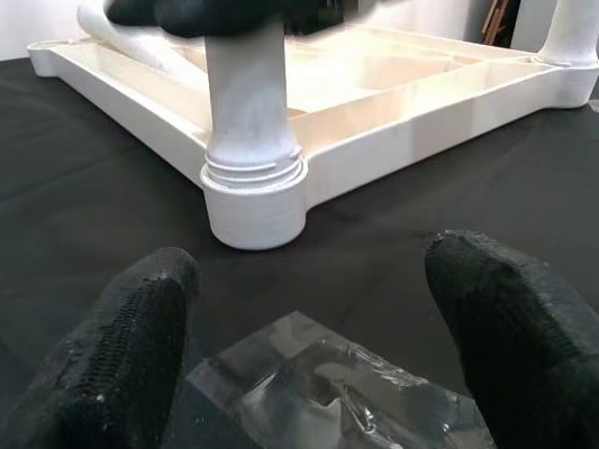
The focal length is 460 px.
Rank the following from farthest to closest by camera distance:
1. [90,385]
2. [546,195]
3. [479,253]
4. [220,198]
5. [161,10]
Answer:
[546,195], [220,198], [161,10], [479,253], [90,385]

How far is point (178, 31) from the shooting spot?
0.183 m

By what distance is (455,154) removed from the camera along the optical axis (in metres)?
0.369

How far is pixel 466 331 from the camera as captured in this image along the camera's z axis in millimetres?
88

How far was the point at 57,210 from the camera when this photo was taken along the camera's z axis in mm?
304

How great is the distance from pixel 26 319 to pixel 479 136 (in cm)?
36.0

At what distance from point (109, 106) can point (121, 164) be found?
0.297 feet

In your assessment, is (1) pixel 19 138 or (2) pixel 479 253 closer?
(2) pixel 479 253

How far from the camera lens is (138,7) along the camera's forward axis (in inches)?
8.64

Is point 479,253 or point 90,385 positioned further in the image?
point 479,253

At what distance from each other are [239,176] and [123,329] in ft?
0.566

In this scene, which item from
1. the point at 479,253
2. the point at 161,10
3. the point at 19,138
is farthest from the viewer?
the point at 19,138

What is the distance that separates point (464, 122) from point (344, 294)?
205 millimetres

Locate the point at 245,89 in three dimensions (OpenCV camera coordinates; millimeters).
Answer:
(-26, -65, 217)

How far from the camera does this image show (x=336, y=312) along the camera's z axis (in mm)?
222

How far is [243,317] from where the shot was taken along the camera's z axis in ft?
0.722

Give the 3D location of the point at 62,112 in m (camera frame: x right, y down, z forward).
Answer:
(-0.243, -0.114, 0.460)

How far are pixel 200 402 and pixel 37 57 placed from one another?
1.678 feet

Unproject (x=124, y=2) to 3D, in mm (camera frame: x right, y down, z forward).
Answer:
(-86, -109, 221)

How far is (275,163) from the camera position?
0.236 metres

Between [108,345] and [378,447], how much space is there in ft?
0.427

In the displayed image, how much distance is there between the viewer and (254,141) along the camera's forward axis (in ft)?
0.757

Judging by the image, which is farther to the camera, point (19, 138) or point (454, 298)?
point (19, 138)
